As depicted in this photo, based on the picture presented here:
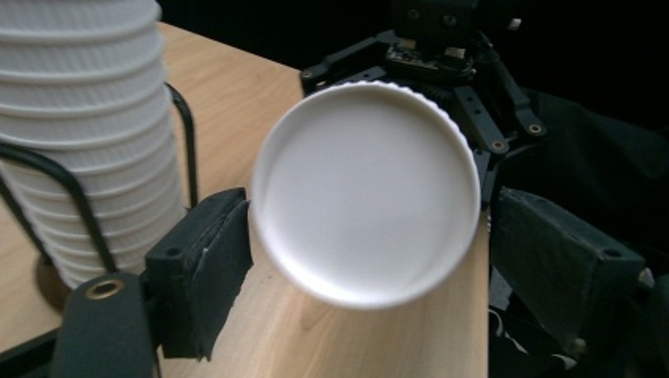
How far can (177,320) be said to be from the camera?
0.07 metres

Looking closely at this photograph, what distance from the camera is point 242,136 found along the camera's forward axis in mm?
394

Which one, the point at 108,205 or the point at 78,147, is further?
the point at 108,205

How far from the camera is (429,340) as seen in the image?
0.25m

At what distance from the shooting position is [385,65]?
0.19 metres

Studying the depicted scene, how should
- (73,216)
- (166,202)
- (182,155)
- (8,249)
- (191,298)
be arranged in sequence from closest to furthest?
(191,298) < (73,216) < (166,202) < (8,249) < (182,155)

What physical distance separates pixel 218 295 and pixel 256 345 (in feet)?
0.56

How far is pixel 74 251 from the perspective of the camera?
18.4 centimetres

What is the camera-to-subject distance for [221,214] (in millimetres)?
82

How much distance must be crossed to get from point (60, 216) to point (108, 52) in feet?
0.28

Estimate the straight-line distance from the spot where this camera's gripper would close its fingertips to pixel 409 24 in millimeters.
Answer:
117

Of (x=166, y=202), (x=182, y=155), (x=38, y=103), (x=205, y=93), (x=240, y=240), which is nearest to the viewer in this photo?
(x=240, y=240)

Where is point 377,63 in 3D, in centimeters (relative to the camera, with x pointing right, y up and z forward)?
(2.6, 7.7, 21.0)

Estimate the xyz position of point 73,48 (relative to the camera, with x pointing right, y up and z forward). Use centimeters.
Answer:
(-9.5, 5.1, 12.3)

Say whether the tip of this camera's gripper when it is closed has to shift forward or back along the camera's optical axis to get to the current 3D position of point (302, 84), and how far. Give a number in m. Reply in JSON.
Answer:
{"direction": "forward", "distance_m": 0.085}

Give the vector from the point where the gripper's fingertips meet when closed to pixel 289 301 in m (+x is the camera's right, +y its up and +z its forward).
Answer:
(-0.043, -0.076, 0.140)

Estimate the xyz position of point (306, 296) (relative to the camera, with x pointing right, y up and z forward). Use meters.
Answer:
(-0.021, -0.082, 0.259)

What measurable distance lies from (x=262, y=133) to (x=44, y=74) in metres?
0.29

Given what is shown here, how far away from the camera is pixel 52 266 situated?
0.733 ft

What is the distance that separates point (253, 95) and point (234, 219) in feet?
1.37

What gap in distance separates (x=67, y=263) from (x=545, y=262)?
0.23 m

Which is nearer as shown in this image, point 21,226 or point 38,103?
point 38,103

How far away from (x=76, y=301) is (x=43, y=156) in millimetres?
116

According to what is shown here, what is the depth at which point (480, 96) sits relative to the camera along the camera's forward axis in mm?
188

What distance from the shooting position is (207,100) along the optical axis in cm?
43.6

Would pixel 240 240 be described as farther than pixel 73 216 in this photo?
No

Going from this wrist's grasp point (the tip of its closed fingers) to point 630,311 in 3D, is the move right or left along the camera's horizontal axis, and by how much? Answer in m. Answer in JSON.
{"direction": "right", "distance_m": 0.043}
